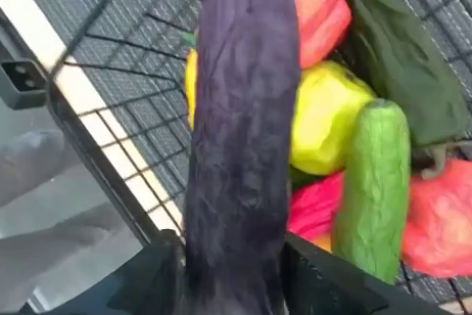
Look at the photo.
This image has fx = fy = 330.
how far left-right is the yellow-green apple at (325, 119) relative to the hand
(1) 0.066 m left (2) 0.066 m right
2

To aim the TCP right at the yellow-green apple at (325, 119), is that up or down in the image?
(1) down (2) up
2

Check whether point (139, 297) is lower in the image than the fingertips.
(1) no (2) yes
2

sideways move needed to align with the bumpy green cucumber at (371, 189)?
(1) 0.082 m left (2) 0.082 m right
2

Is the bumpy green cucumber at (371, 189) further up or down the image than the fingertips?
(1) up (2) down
1

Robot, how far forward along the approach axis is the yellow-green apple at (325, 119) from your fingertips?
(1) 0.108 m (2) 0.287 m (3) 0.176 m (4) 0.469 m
1

